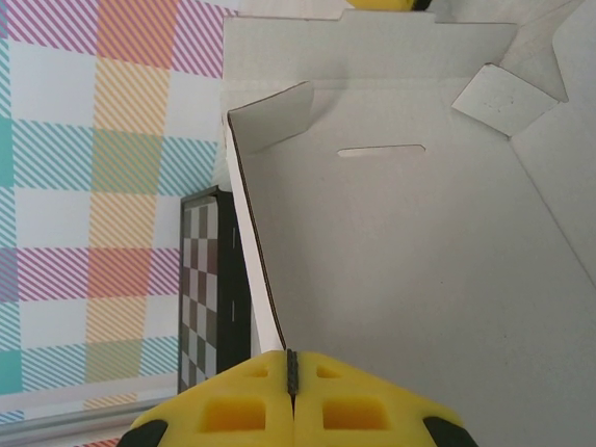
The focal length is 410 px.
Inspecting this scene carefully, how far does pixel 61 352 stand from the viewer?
633mm

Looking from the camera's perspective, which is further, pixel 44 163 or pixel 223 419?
pixel 44 163

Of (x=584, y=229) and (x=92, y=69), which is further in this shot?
(x=92, y=69)

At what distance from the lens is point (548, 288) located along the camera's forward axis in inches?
6.15

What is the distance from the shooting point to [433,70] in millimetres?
182

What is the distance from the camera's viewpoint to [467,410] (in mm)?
134

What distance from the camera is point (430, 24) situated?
0.163 metres

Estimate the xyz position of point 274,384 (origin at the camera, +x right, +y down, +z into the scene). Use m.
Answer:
(-0.004, 0.029, 0.074)

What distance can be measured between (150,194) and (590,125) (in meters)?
0.535

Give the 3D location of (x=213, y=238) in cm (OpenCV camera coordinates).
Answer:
(-9.4, 1.7, 45.3)

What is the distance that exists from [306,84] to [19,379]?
704 millimetres

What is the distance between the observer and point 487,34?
176mm

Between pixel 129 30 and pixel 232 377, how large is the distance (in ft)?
1.707

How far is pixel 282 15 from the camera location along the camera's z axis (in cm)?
40.5

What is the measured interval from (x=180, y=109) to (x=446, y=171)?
1.497ft

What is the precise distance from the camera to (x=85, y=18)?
46.0cm

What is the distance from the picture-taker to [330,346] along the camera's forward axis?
0.437ft

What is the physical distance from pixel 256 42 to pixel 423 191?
87 mm

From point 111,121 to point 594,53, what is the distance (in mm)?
511

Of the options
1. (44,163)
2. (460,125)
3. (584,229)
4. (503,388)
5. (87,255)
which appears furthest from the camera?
(87,255)

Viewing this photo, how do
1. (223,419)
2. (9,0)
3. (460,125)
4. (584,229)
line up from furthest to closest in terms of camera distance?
1. (9,0)
2. (460,125)
3. (584,229)
4. (223,419)

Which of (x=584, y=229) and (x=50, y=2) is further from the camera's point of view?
(x=50, y=2)

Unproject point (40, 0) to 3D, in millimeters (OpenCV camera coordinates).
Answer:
(-283, -244, 436)
